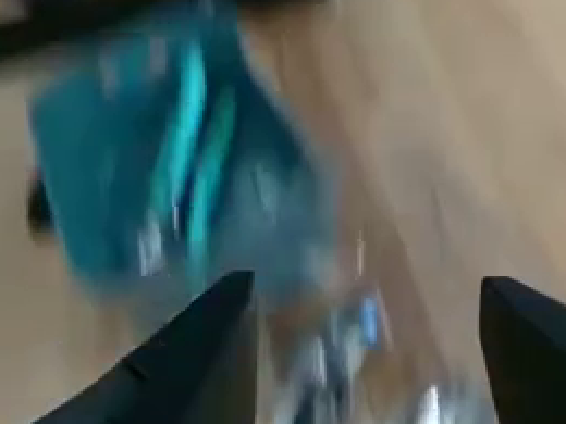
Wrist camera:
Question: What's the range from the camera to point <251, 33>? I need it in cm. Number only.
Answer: 57.8

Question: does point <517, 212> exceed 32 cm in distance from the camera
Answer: yes

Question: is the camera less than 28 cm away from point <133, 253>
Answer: no

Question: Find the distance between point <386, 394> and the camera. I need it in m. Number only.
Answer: 0.351

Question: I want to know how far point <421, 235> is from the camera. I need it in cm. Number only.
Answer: 40.9

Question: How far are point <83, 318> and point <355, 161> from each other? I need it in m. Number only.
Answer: 0.195

